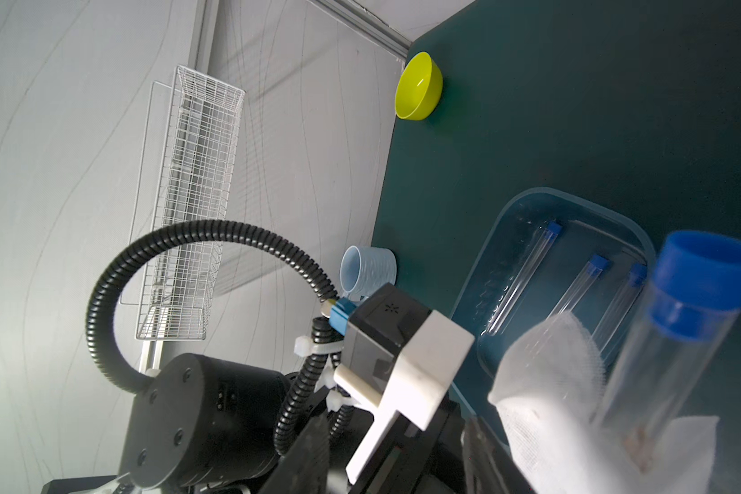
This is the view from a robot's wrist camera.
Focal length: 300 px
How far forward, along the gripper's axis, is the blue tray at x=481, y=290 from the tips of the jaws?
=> Approx. 0.275 m.
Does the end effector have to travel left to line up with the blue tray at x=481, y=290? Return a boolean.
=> False
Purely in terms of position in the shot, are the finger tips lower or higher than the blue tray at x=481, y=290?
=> Lower.
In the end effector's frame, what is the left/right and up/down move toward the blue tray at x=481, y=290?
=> Right 0.117 m, down 0.115 m.
